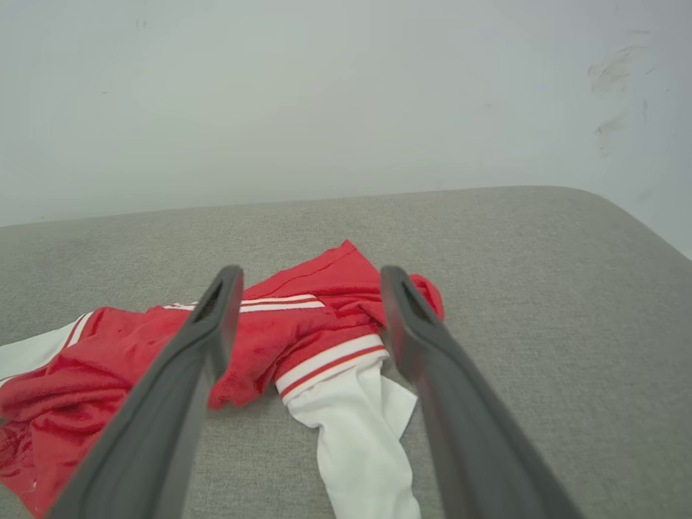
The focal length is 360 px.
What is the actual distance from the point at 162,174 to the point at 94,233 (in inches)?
8.80

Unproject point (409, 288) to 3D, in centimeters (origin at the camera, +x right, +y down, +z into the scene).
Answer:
(1.7, 0.8, 9.9)

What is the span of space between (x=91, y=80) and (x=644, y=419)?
31.73 inches

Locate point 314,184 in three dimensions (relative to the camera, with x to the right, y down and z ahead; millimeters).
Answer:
(-60, -144, 664)

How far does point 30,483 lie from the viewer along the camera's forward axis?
0.634 ft

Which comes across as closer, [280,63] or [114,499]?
[114,499]

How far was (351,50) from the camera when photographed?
0.542 meters

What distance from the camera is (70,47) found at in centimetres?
51.0

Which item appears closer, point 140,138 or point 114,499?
point 114,499

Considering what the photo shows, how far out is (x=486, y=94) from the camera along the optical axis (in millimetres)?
590

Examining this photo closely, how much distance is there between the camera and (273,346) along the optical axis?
0.232 metres

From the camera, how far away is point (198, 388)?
0.229 ft

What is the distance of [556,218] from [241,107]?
0.495 metres

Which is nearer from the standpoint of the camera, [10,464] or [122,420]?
[122,420]

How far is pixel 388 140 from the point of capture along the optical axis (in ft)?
2.049

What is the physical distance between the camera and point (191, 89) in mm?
560

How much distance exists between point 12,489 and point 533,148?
0.783m
